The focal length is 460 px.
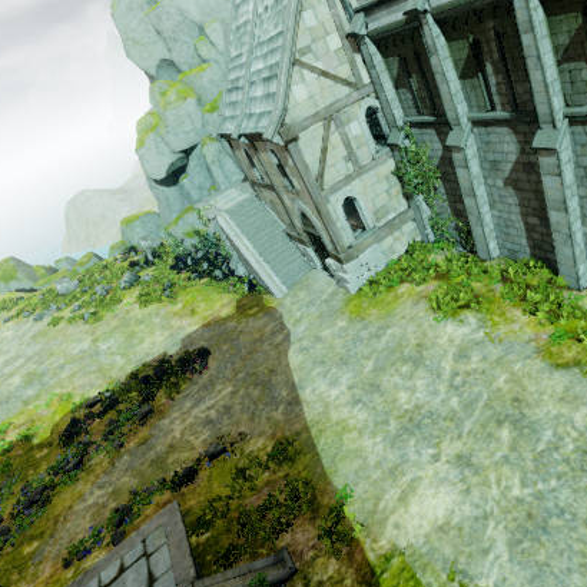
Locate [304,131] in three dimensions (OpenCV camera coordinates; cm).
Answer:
(46, -625, 1697)

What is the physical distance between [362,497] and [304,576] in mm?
2101

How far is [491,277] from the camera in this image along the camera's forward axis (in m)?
15.7

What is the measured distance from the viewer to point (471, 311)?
14665 millimetres

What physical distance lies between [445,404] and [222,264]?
19648 mm

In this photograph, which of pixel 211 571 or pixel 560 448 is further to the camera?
pixel 211 571

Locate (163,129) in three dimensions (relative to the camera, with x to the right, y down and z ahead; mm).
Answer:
(-8108, -10654, 29701)

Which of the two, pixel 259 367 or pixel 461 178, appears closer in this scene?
pixel 461 178

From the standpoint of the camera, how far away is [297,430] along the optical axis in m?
15.1

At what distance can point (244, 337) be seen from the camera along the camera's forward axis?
21.4 metres

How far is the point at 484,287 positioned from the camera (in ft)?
50.7

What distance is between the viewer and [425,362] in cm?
1451

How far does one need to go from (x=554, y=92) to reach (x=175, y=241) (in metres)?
27.2

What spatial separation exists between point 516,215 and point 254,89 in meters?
12.0

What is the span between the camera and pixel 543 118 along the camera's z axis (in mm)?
11317

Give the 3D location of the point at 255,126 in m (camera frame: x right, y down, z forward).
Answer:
(-1.47, -6.85, 18.33)

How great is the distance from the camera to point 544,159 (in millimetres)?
11823

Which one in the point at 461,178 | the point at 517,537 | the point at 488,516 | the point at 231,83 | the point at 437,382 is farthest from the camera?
the point at 231,83

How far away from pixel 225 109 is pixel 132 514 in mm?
17743

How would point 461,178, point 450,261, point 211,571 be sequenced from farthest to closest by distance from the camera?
1. point 450,261
2. point 461,178
3. point 211,571

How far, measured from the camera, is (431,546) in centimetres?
995

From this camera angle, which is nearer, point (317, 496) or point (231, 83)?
point (317, 496)

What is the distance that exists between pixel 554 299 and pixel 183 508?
12.5 meters
